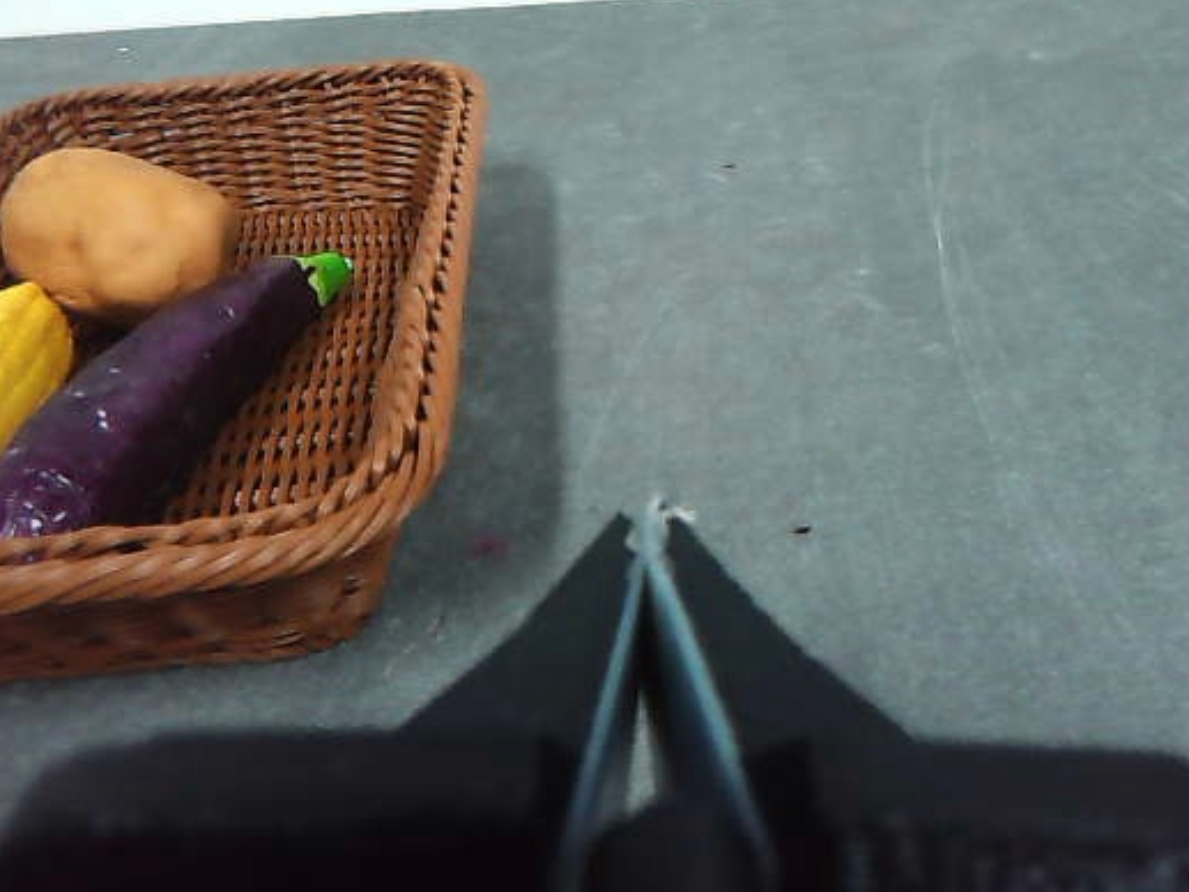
The maximum extent of the potato located at column 113, row 231 is roughly 78 mm.
The distance between the lens and the basket located at column 440, row 281 is 297 mm.
Of the pair the eggplant located at column 132, row 408 and the potato located at column 113, row 231, the one farther out is the potato.
